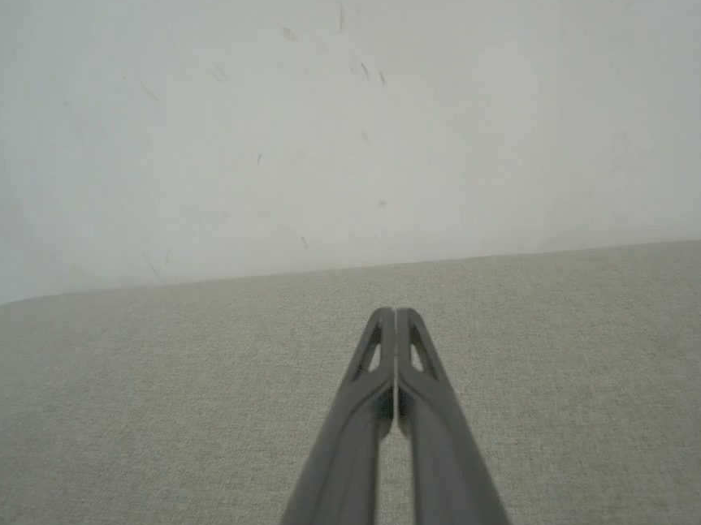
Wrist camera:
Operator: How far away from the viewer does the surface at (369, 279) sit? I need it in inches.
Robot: roughly 17.1 inches
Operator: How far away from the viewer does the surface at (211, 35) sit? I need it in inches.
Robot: roughly 19.8 inches
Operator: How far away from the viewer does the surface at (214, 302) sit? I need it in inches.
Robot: roughly 17.7 inches
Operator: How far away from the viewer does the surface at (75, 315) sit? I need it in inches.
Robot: roughly 19.7 inches
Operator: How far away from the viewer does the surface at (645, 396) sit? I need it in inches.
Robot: roughly 8.3 inches
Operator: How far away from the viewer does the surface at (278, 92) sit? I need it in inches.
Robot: roughly 20.3 inches
